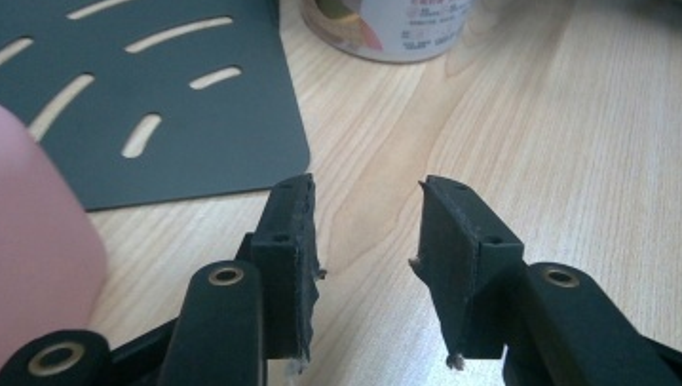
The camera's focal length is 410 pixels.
From where this photo was taken, how far away is the spot at pixel column 373, row 206? Roughly is fine. Write numbers in words. Sixteen centimetres
How far off is the spot at pixel column 456, row 109 from whoever took this picture? Roughly is fine. Write numbers in words. Twenty centimetres
Farther one, the spot at pixel column 608, row 37 or the spot at pixel column 392, row 27? The spot at pixel column 608, row 37
